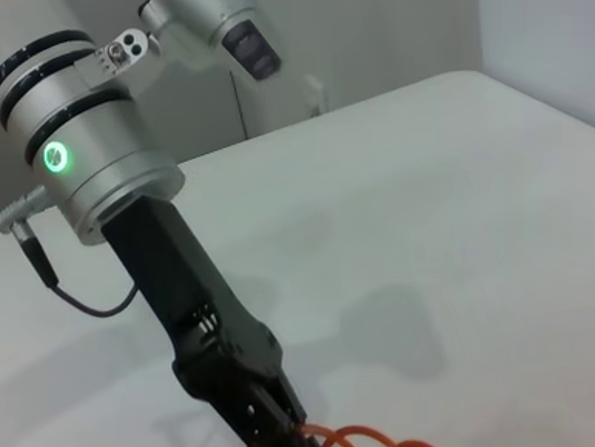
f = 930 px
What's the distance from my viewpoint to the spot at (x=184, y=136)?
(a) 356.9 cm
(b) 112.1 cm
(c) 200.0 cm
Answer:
c
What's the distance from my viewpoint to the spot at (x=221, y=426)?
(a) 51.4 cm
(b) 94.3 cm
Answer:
a
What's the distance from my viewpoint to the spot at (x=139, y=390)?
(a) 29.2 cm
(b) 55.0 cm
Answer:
b
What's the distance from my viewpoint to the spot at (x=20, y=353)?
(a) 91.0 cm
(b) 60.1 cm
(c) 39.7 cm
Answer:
b
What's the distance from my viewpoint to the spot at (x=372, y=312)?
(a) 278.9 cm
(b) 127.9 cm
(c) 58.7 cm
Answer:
c
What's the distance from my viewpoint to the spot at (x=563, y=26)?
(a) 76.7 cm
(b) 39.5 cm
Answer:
a
